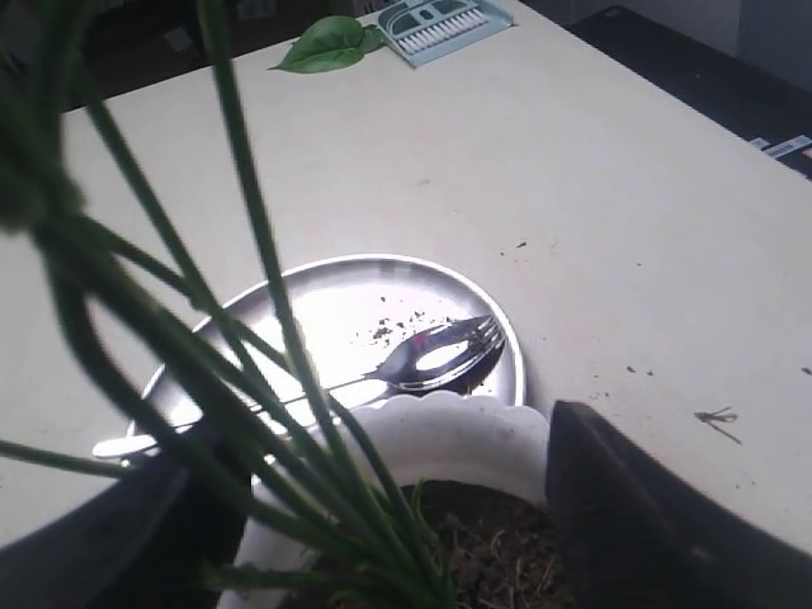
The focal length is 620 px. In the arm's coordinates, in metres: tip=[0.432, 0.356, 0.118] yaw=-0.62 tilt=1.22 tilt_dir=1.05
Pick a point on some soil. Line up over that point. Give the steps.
Soil: at (496, 534)
Going straight down, the gripper lands: below the image
Error right in the image ≈ 0.009 m
Error up in the image ≈ 0.024 m
Image right, in the arm's axes = (cos(yaw), sin(yaw)) = (cos(-0.62), sin(-0.62)) = (0.814, -0.581)
Image up, in the arm's axes = (-sin(yaw), cos(yaw)) = (0.581, 0.814)
Move = error right × image right + error up × image up = 0.009 × (0.814, -0.581) + 0.024 × (0.581, 0.814) = (0.021, 0.014) m
Target = tip + move = (0.432, 0.356) + (0.021, 0.014) = (0.453, 0.370) m
Distance to move = √(0.021² + 0.014²) = 0.025 m
Lined up before moving (within 0.02 m)? 0.025 ≥ 0.02, so no
